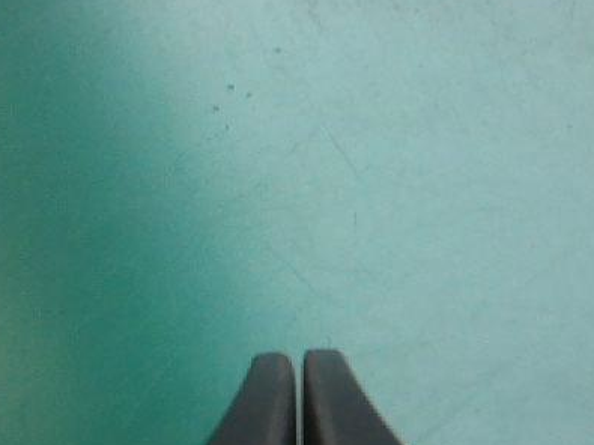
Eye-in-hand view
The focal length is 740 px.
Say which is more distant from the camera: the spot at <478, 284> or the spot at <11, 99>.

spot at <11, 99>

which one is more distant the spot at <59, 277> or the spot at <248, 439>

spot at <59, 277>

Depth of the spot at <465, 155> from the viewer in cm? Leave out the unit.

31.0

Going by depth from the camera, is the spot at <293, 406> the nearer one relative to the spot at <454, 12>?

yes

